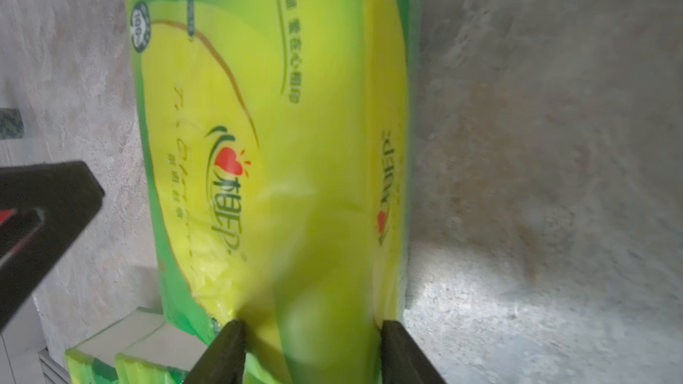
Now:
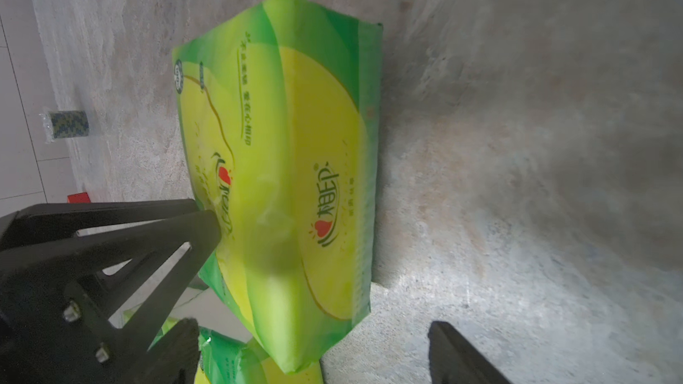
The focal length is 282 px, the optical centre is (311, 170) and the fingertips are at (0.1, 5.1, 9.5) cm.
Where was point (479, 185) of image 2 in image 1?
[532, 167]
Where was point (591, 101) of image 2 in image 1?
out of view
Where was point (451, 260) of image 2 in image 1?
[493, 261]
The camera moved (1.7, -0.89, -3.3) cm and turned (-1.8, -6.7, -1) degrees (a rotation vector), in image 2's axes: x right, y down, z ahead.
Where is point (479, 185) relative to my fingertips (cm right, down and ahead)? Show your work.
In image 1: (532, 167)
Lens distortion: small
With the camera's turn undone = (532, 167) rotated by (1.8, 6.7, 1) degrees = (591, 162)
Parallax in x = 591 − 479 = 112 px
Pixels from centre = 591 − 311 = 280 px
Depth = (focal length × move right − pixels from centre × move ahead) / parallax = (282 × 1.7 − 280 × (-3.3)) / 112 = (479.4 − (-924)) / 112 = 1403.4 / 112 = 12.5 cm
Right of the camera = (x − centre x) × depth / focal length = (479 − 311) × 12.5 / 282 = 7.4 cm
Down from the camera = (y − centre y) × depth / focal length = (185 − 170) × 12.5 / 282 = 0.7 cm
From the fingertips = (right, down, depth) − fingertips = (7.4, 0.7, 12.5) − (0.1, 5.1, 9.5) = (7.3, -4.4, 3.0) cm
Would the fingertips close on that exact spot? no
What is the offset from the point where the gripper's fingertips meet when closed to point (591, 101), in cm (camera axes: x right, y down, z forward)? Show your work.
In image 1: out of view, so can't triangulate
Estimated depth ≈ 9.8 cm
Right of the camera = (x − centre x) × depth / focal length = (591 − 311) × 9.8 / 282 = 9.7 cm
Down from the camera = (y − centre y) × depth / focal length = (101 − 170) × 9.8 / 282 = -2.4 cm
From the fingertips = (right, down, depth) − fingertips = (9.7, -2.4, 9.8) − (0.1, 5.1, 9.5) = (9.6, -7.5, 0.3) cm
Would the fingertips close on that exact spot? no
